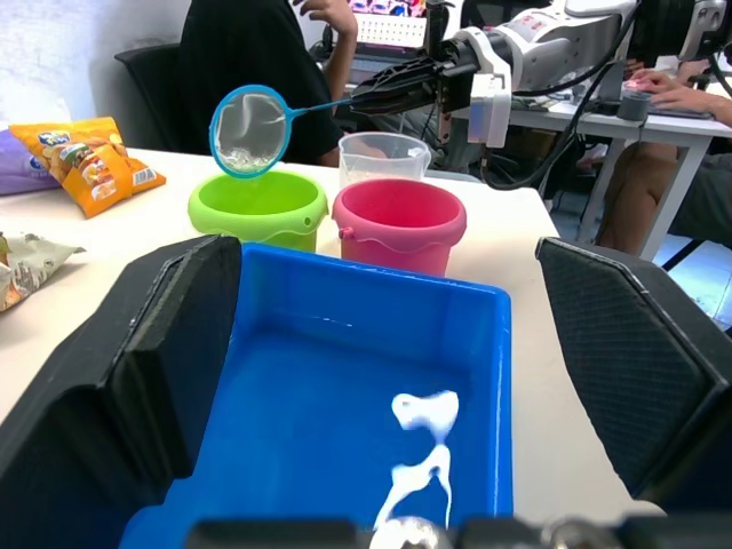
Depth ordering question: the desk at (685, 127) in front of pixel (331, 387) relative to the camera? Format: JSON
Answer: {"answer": false}
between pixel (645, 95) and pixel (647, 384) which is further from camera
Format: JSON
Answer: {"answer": "pixel (645, 95)"}
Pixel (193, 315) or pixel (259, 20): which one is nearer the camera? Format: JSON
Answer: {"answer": "pixel (193, 315)"}
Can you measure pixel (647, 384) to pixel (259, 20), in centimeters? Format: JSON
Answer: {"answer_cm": 94.4}
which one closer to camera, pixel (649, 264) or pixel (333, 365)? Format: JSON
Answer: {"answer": "pixel (649, 264)"}
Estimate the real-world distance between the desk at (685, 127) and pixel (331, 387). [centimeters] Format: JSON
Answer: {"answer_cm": 111.5}
